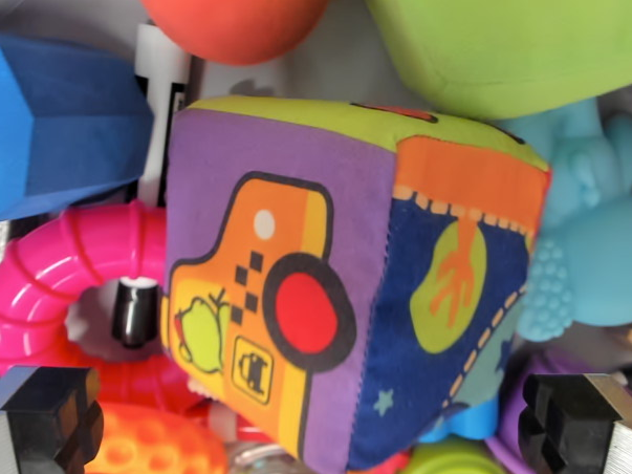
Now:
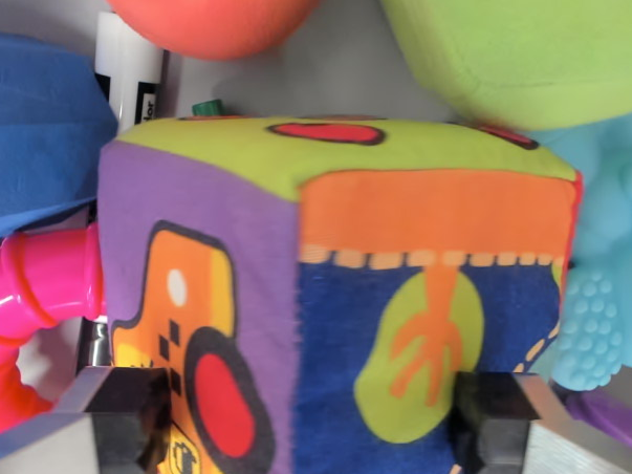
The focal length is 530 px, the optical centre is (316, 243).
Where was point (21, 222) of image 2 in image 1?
[76, 198]
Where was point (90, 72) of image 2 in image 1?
[131, 74]
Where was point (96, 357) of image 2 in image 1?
[131, 316]
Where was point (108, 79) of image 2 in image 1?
[146, 80]
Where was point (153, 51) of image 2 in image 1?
[184, 57]
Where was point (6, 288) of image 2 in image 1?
[65, 251]
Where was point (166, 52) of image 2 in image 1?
[193, 58]
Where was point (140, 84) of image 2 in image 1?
[173, 84]
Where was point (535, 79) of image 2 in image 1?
[486, 80]
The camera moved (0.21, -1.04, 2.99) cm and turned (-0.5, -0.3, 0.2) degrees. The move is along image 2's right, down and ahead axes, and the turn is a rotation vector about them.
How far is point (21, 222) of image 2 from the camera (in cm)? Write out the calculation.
Same point in image 1: (76, 198)
Lens distortion: small
With the camera's turn undone = (76, 198) rotated by (0.5, 0.3, -0.2) degrees = (79, 194)
Shift in x = 79 − 21 = 58 px
Pixels from centre = 79 − 316 = -237 px
Depth = (focal length × move right − pixels from centre × move ahead) / shift = (530 × 0.21 − (-237) × 2.99) / 58 = (111.3 − (-708.63)) / 58 = 819.93 / 58 = 14.1 cm
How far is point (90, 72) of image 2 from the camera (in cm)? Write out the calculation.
Same point in image 1: (131, 74)
Lens distortion: small
With the camera's turn undone = (131, 74) rotated by (0.5, 0.3, -0.2) degrees = (133, 70)
Shift in x = 133 − 90 = 43 px
Pixels from centre = 133 − 316 = -183 px
Depth = (focal length × move right − pixels from centre × move ahead) / shift = (530 × 0.21 − (-183) × 2.99) / 43 = (111.3 − (-547.17)) / 43 = 658.47 / 43 = 15.3 cm
